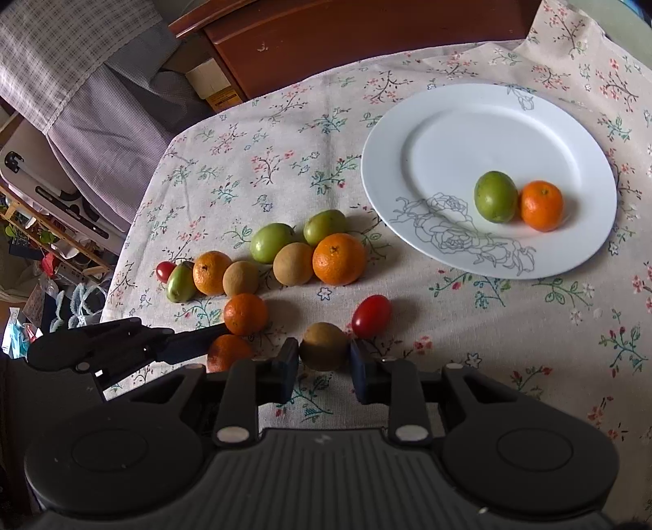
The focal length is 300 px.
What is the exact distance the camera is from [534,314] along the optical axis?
14.3 centimetres

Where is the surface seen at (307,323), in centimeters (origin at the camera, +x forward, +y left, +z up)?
(19.2, 0.9, -3.1)

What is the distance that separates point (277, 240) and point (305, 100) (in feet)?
0.697

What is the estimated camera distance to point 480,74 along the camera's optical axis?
24.6 cm

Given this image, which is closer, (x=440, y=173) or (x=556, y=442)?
(x=556, y=442)

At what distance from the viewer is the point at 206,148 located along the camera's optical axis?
1.172 ft

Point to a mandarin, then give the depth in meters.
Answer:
(542,204), 0.142 meters

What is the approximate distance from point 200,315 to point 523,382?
0.751ft

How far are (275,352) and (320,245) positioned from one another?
0.244ft

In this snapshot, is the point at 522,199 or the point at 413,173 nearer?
the point at 522,199

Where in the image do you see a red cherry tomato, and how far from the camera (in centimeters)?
(371, 316), 16.6 centimeters

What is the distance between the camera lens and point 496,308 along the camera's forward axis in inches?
6.05

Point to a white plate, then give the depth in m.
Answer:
(431, 122), 0.228 m

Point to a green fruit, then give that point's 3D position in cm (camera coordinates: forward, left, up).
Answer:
(495, 197), at (15.4, -10.3, 4.6)

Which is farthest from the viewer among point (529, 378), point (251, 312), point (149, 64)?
point (149, 64)

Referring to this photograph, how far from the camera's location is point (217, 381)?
0.297ft

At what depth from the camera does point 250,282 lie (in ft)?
0.679

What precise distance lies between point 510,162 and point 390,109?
0.131 m

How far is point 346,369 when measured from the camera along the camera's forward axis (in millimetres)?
169

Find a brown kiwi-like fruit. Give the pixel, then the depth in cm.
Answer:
[324,346], 13.9 cm

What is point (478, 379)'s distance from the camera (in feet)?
0.269

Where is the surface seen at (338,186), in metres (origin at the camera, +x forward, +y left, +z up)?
(0.241, -0.014, 0.072)
